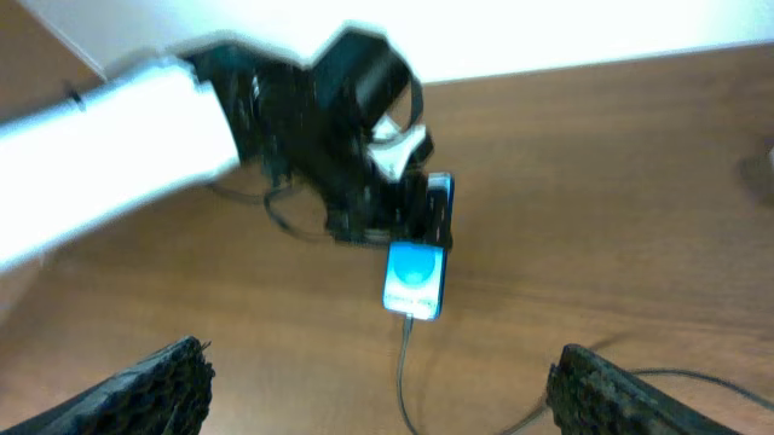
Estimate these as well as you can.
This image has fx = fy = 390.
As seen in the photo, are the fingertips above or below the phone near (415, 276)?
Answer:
Below.
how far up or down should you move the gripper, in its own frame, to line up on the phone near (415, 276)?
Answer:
Down: 6.4 inches.
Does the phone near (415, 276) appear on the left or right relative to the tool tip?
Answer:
Right.
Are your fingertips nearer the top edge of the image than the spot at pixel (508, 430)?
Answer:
Yes.
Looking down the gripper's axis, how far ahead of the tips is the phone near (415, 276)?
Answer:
11.3 inches.
